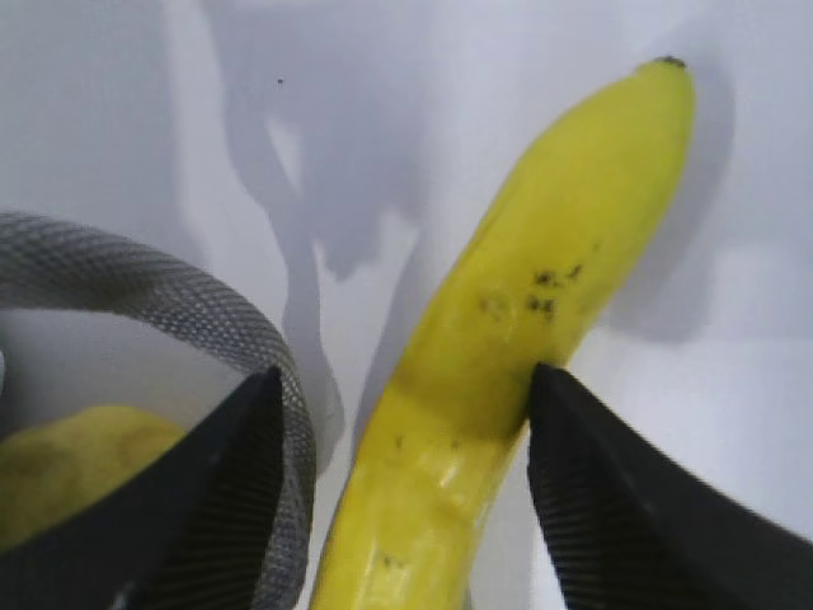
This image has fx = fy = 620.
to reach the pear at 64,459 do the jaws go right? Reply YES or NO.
NO

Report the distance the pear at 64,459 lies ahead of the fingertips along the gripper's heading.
Around 0.020 m

